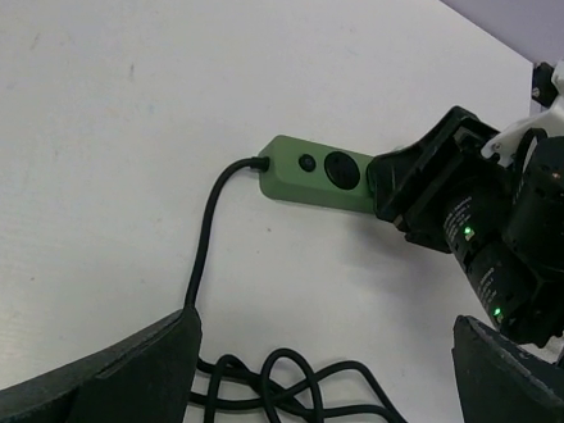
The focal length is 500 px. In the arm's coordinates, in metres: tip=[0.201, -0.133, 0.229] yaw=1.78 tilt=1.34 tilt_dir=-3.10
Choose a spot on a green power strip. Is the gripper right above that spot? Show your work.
Green power strip: pixel (309, 172)
Spot straight below the gripper: (134, 404)
Error right in the picture: about 0.099 m
Error up in the picture: about 0.193 m
Picture right, in the arm's axes = (cos(yaw), sin(yaw)) = (cos(1.78), sin(1.78)) = (-0.208, 0.978)
Picture up, in the arm's axes = (-sin(yaw), cos(yaw)) = (-0.978, -0.208)
Move = error right * picture right + error up * picture up = 0.099 * (-0.208, 0.978) + 0.193 * (-0.978, -0.208) = (-0.209, 0.057) m
Target = tip + move = (0.201, -0.133) + (-0.209, 0.057) = (-0.008, -0.076) m
Length of the move = sqrt((-0.209)^2 + 0.057^2) = 0.217 m
Lined up (within 0.02 m)? 0.217 >= 0.02, so no
